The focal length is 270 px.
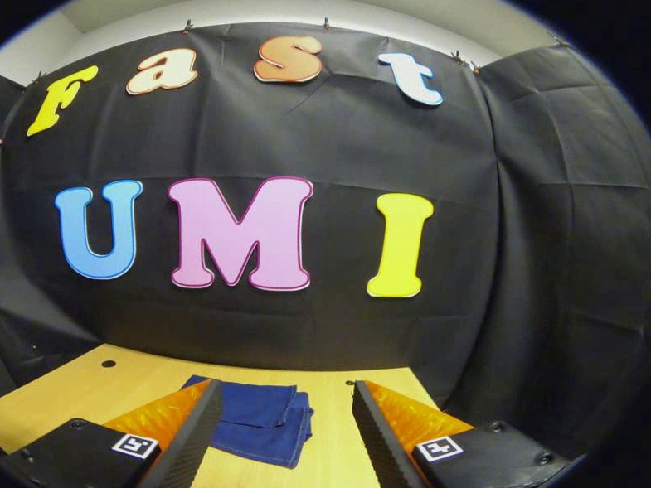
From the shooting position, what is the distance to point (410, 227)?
68.0cm

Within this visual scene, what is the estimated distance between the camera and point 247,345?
2.215 ft

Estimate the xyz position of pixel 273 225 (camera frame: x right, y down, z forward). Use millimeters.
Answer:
(-125, -51, 631)

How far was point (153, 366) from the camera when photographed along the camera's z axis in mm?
605

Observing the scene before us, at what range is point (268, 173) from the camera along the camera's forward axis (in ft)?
2.05

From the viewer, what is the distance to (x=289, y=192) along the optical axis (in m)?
0.63

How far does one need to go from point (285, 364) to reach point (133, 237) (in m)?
0.60

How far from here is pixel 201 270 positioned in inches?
24.12

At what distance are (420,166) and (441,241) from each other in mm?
239

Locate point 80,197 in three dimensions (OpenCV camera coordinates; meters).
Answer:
(-0.696, -0.181, 0.517)

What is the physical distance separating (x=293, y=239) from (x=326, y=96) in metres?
0.47

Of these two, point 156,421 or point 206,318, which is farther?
point 206,318

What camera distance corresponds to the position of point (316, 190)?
644mm

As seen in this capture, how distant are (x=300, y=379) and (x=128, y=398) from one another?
1.638 feet

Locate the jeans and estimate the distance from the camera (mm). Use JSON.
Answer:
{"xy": [259, 422], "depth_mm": 442}

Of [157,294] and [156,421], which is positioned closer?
[156,421]

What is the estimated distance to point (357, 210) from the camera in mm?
664
